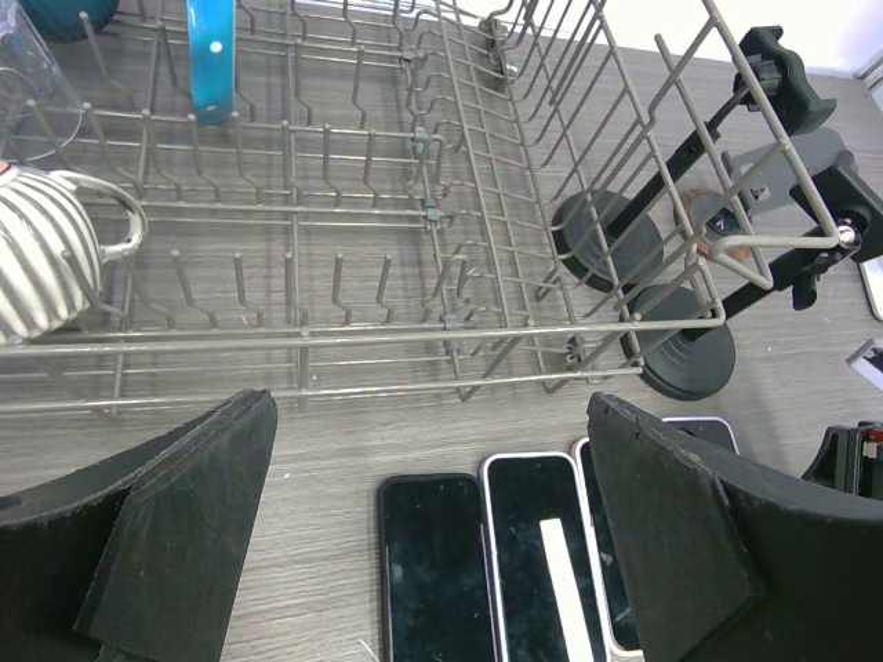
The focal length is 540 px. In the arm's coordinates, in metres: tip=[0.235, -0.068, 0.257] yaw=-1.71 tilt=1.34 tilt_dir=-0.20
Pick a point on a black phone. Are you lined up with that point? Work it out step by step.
Black phone: pixel (435, 566)
Where the gripper would land if lowered straight down: (347, 516)
Gap right in the image ≈ 0.058 m
Gap up in the image ≈ -0.031 m
Image right, in the arm's axes = (cos(yaw), sin(yaw)) = (cos(-1.71), sin(-1.71)) = (-0.139, -0.990)
Image up, in the arm's axes = (-sin(yaw), cos(yaw)) = (0.990, -0.139)
Move = gap right · image right + gap up · image up = 0.058 · (-0.139, -0.990) + (-0.031) · (0.990, -0.139) = (-0.039, -0.053) m
New position = tip + move = (0.235, -0.068) + (-0.039, -0.053) = (0.196, -0.121) m
Length of the move = √((-0.039)² + (-0.053)²) = 0.066 m
Lined up (within 0.02 m)? 0.066 ≥ 0.02, so no
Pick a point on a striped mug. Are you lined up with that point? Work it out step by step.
Striped mug: pixel (42, 250)
Where the gripper would land if lowered straight down: (347, 516)
Gap right in the image ≈ -0.168 m
Gap up in the image ≈ 0.104 m
Image right, in the arm's axes = (cos(yaw), sin(yaw)) = (cos(-1.71), sin(-1.71)) = (-0.139, -0.990)
Image up, in the arm's axes = (-sin(yaw), cos(yaw)) = (0.990, -0.139)
Move = gap right · image right + gap up · image up = -0.168 · (-0.139, -0.990) + 0.104 · (0.990, -0.139) = (0.126, 0.152) m
New position = tip + move = (0.235, -0.068) + (0.126, 0.152) = (0.361, 0.084) m
Length of the move = √(0.126² + 0.152²) = 0.197 m
Lined up (within 0.02 m)? 0.197 ≥ 0.02, so no
